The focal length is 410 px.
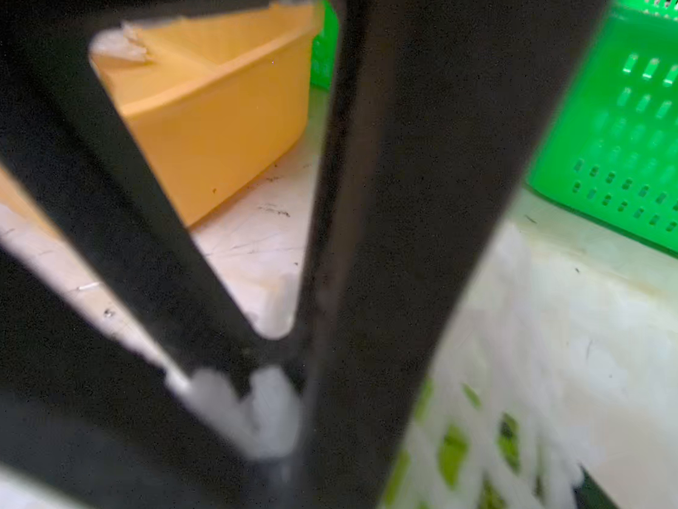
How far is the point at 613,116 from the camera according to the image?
0.522 ft

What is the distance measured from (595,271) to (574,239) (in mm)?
21

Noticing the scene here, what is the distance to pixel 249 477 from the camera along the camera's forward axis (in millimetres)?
49

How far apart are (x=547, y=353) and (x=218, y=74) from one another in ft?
0.520

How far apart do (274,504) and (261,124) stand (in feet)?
0.533

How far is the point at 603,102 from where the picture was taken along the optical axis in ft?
0.518

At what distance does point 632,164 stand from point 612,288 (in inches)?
2.08

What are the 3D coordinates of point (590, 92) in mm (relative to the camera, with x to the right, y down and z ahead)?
(105, -63, 158)

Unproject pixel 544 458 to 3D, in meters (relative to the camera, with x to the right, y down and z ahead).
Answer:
(0.039, 0.036, 0.075)

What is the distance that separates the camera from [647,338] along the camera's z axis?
0.160 m

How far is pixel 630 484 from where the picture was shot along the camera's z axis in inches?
4.91

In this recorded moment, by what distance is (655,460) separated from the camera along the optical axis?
0.129 m

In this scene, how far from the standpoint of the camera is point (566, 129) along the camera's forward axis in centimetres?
17.7

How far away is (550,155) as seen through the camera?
19.2 centimetres

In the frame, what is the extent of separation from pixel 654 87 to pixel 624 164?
0.036m

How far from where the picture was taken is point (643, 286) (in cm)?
17.8

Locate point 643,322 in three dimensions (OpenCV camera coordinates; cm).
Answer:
(13.2, 2.7, 16.5)
